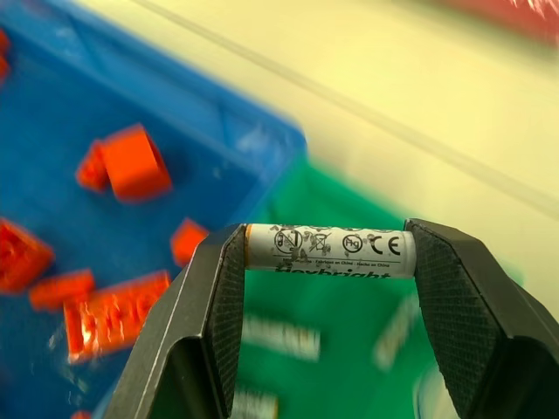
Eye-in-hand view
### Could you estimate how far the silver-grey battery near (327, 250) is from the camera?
Its depth is about 9.5 centimeters.

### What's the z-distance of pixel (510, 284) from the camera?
That's 6.5 centimeters.

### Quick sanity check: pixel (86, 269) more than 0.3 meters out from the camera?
no

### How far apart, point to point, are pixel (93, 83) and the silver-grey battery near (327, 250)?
Around 24.5 centimeters.

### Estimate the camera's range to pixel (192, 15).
Somewhere near 30.3 centimeters.

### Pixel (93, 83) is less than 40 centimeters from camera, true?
yes

